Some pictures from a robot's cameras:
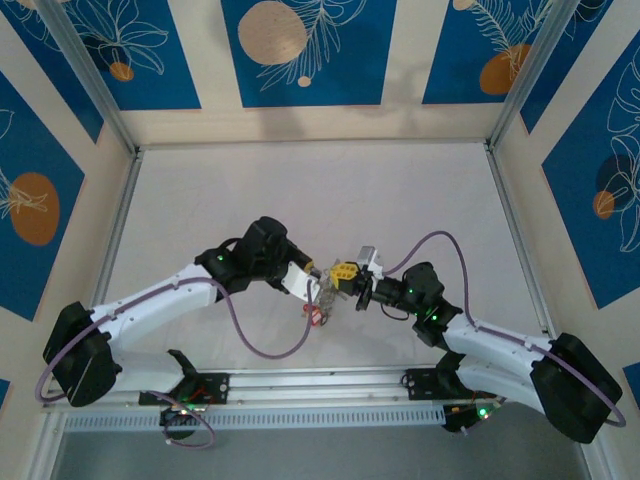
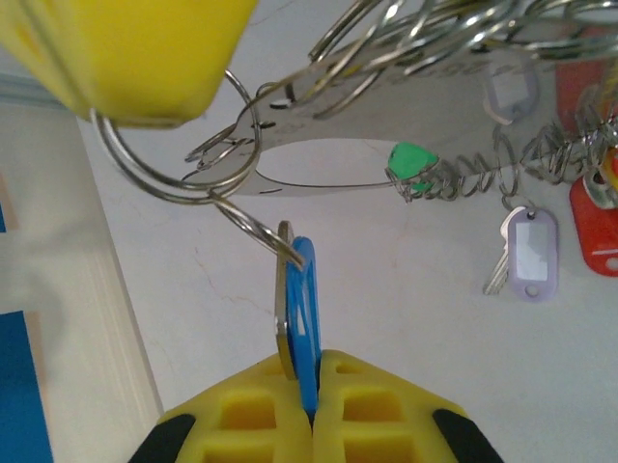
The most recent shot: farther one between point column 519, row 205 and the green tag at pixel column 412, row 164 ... green tag at pixel column 412, row 164
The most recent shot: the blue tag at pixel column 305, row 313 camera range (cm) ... 6.4
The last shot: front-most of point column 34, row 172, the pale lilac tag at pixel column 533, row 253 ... pale lilac tag at pixel column 533, row 253
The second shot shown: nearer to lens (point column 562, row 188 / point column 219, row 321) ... point column 562, row 188
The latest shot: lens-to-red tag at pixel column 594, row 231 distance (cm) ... 17.2
